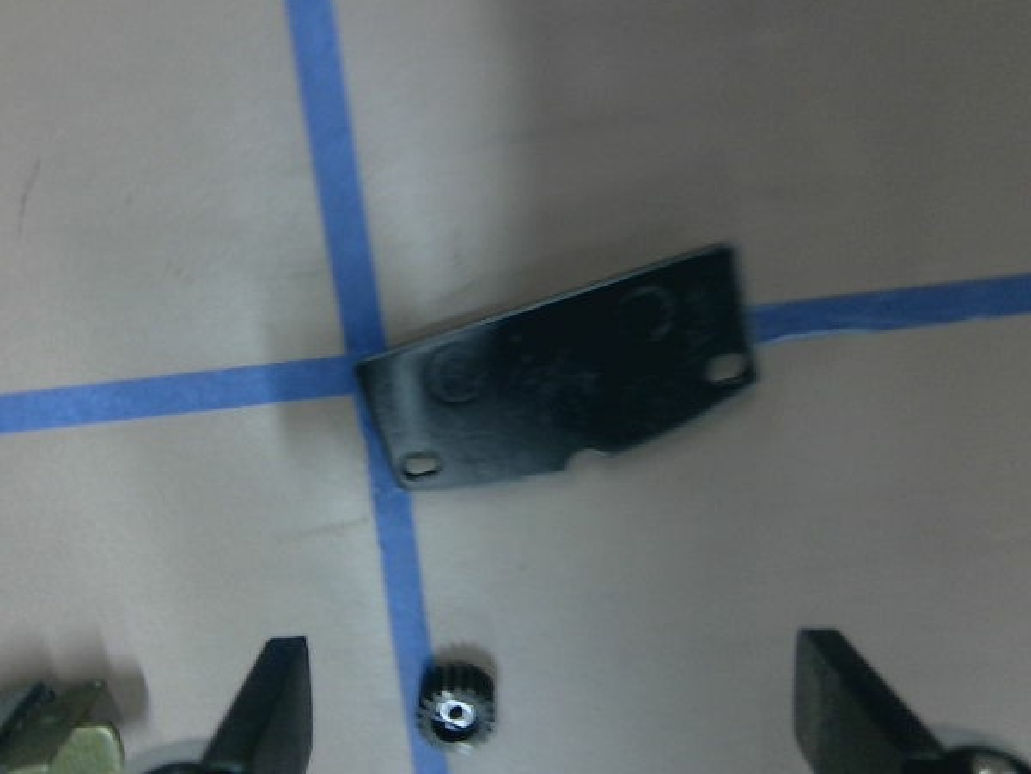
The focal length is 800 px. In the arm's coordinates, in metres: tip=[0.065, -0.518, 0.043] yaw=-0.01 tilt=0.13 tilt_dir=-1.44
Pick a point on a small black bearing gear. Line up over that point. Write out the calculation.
Small black bearing gear: pixel (456, 712)
Going straight down, the gripper lands at: (530, 540)
Gap right in the picture ≈ -0.021 m
Gap up in the picture ≈ -0.049 m
Picture right, in the arm's axes = (cos(yaw), sin(yaw)) = (cos(-0.01), sin(-0.01)) = (1.000, -0.010)
Picture up, in the arm's axes = (-sin(yaw), cos(yaw)) = (0.010, 1.000)
Move = gap right · picture right + gap up · picture up = -0.021 · (1.000, -0.010) + (-0.049) · (0.010, 1.000) = (-0.021, -0.049) m
New position = tip + move = (0.065, -0.518) + (-0.021, -0.049) = (0.044, -0.567) m
Distance to move = √((-0.021)² + (-0.049)²) = 0.053 m
Lined up already (within 0.02 m)? 0.053 ≥ 0.02, so no
